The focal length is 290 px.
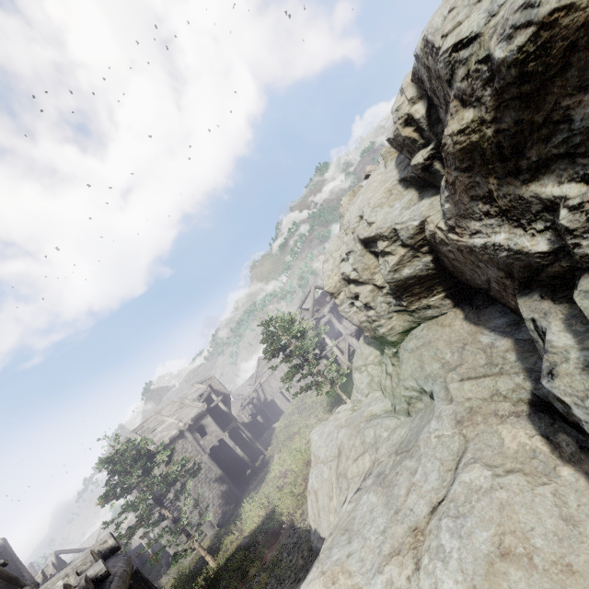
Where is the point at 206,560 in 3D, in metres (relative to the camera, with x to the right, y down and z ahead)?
(-5.17, 15.68, 17.33)

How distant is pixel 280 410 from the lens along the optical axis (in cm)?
4291

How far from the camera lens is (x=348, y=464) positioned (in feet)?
27.1

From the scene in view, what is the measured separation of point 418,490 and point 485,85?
5.34 metres

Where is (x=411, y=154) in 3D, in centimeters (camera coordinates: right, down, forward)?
(218, -260, 546)

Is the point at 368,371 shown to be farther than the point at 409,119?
Yes

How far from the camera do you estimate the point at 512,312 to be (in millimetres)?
5184

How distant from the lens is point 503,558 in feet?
11.0

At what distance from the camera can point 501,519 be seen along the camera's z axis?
362 centimetres

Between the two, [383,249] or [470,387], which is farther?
[383,249]

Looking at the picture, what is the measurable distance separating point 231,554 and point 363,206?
17785 millimetres

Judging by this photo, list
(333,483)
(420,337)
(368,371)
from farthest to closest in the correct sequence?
1. (368,371)
2. (333,483)
3. (420,337)

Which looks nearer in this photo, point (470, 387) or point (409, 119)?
point (409, 119)

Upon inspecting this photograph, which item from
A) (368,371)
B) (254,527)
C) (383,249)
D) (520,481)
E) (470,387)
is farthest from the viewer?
(254,527)

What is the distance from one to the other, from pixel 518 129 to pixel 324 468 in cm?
1019

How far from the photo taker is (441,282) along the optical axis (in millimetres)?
6395

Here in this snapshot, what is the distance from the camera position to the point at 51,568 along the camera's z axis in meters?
30.9

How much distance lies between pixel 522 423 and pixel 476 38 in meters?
4.81

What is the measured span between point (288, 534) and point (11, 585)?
8.18 meters

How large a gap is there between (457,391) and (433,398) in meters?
0.88

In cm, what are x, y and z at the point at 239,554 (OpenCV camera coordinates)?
(-243, 1153, 1306)

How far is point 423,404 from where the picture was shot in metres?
6.71

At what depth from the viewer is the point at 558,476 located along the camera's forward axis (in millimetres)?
3660
